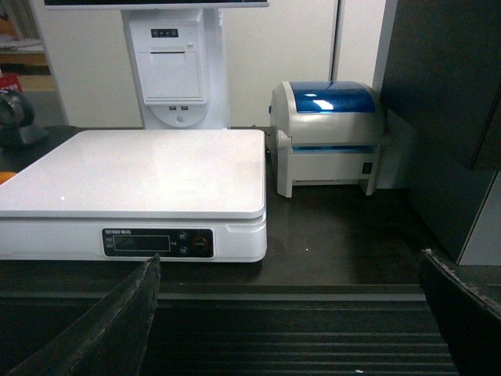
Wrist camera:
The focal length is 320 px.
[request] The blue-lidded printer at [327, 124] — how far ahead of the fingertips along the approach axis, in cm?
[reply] 40.1
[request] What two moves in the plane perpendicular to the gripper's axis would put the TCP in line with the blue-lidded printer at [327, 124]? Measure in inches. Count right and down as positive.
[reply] [3.7, 3.2]
